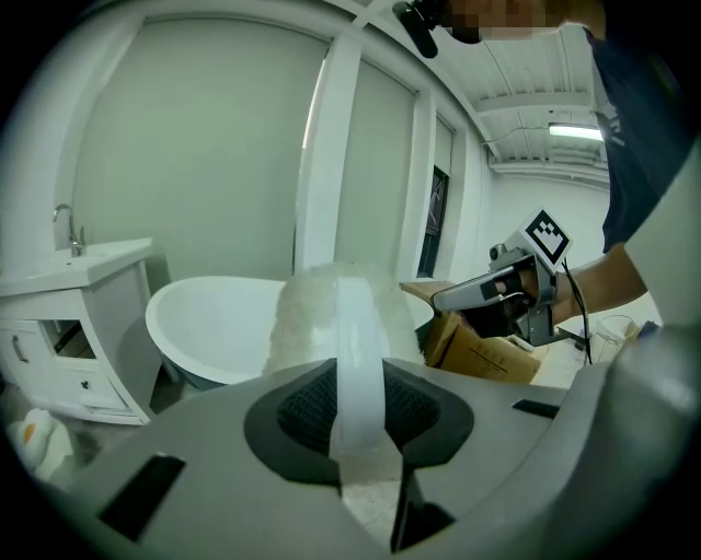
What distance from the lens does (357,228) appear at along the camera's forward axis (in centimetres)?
125.1

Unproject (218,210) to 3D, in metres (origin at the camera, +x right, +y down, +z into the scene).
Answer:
(-0.712, -0.375, 0.711)

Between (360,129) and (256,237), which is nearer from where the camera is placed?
(256,237)

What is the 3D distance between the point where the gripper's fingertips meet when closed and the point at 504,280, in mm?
194

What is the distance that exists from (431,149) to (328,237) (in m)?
1.292

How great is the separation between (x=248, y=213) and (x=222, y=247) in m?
0.237

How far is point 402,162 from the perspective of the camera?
1.288 meters

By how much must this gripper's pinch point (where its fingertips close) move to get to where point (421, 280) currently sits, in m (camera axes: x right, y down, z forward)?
(0.847, -0.046, 1.819)

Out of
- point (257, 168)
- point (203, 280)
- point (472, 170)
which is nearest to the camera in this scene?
point (203, 280)

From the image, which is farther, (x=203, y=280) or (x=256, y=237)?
(x=256, y=237)

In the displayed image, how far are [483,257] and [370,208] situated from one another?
104.85 inches

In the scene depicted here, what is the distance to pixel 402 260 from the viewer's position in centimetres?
155.3

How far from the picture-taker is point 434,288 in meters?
1.214

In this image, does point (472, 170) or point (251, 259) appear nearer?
point (251, 259)

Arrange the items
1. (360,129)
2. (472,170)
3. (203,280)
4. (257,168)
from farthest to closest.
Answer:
(472,170) → (360,129) → (257,168) → (203,280)

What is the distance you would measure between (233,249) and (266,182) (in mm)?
433

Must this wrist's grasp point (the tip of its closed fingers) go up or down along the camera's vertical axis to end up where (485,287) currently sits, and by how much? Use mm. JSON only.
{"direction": "up", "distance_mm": 45}

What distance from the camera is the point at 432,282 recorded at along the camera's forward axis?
4.531 ft

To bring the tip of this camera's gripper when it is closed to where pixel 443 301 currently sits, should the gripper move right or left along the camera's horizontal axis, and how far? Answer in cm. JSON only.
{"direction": "right", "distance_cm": 10.8}

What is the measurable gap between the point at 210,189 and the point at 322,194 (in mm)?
619

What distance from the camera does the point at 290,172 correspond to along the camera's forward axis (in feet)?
2.841

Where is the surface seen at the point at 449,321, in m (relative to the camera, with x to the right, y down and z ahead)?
(0.570, 0.239, 0.861)

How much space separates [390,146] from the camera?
3.835 feet

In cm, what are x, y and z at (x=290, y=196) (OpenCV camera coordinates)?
(-36.7, -51.3, 91.5)

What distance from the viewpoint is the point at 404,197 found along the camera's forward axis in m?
1.424

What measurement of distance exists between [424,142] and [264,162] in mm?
1380

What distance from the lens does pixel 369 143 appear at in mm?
1070
